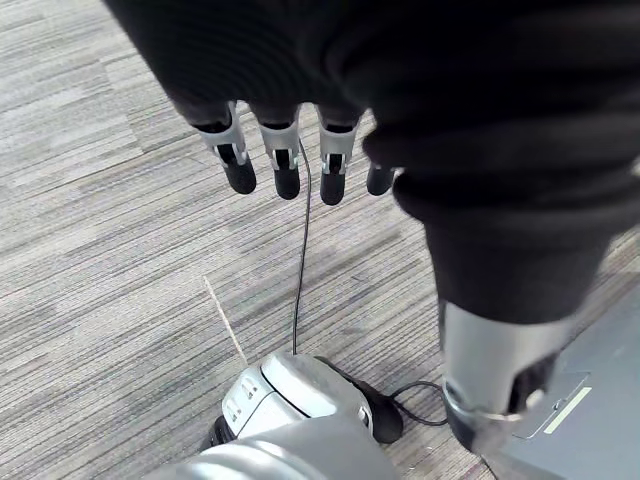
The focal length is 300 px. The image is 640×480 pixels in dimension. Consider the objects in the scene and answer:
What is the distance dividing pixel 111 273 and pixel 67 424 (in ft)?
0.82

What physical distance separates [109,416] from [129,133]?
57.7cm

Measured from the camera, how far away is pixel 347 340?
0.55m

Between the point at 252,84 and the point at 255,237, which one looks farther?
the point at 255,237

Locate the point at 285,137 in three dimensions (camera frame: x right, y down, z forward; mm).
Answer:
(-20, -54, 145)

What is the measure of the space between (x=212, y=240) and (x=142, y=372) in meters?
0.26

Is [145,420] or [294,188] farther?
[145,420]

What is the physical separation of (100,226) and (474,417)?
70.7 cm

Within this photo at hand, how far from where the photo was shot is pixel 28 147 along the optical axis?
66.3 cm

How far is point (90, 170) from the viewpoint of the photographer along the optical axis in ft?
2.11

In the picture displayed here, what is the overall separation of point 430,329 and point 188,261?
480 millimetres

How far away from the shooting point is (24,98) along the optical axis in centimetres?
70.6

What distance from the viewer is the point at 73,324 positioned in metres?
0.53

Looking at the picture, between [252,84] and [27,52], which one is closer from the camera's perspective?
[252,84]

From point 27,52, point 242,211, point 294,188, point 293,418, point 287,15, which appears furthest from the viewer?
point 27,52

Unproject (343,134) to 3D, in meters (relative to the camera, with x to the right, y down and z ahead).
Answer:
(0.008, -0.054, 0.142)

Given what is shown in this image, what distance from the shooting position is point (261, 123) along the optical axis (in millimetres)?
129

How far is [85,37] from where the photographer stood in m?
0.78

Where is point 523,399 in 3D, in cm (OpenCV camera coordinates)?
(5.8, 4.4, 8.8)

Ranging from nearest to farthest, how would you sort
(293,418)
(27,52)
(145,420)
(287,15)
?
1. (287,15)
2. (293,418)
3. (145,420)
4. (27,52)

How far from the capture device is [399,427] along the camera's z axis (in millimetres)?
492

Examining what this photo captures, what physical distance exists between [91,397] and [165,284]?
0.685ft

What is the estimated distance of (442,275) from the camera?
7.1cm
